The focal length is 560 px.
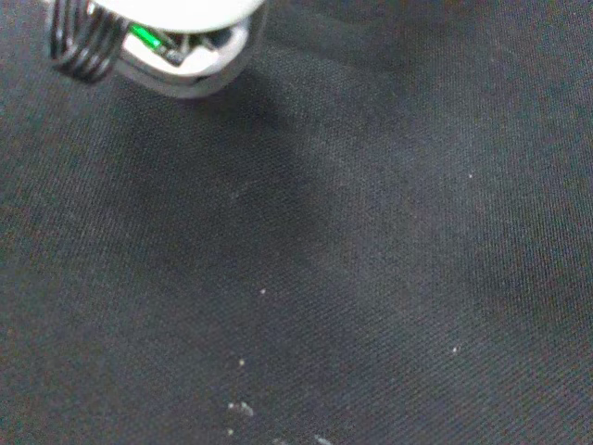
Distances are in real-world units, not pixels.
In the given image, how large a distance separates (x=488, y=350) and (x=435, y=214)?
0.096 feet

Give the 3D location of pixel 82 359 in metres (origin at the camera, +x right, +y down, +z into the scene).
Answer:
(-0.035, 0.022, 0.092)

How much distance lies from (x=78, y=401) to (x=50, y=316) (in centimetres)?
1.5

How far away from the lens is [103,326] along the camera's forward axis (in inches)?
3.75

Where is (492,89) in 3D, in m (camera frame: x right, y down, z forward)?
(0.047, -0.033, 0.139)

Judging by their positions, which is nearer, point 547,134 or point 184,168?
point 184,168

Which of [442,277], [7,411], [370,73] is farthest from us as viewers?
[370,73]

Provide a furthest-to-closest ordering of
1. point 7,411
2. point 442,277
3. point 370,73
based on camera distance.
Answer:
point 370,73 > point 442,277 > point 7,411

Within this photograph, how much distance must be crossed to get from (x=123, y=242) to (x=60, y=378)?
25mm

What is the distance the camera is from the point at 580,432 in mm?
102

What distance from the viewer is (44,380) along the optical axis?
0.295 ft

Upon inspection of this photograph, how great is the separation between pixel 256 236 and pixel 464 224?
44 mm

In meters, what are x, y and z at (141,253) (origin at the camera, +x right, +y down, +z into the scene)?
(-0.029, 0.005, 0.103)

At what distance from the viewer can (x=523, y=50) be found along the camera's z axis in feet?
0.485

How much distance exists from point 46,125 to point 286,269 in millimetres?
55

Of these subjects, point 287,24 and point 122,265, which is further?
point 287,24

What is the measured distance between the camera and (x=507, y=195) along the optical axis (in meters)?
0.124

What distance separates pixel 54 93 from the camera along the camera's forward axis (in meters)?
0.116

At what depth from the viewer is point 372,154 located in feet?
0.403

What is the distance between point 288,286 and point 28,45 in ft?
0.247

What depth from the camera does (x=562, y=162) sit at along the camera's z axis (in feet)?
0.432

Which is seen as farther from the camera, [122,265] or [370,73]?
[370,73]

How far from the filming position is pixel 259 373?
3.79 inches
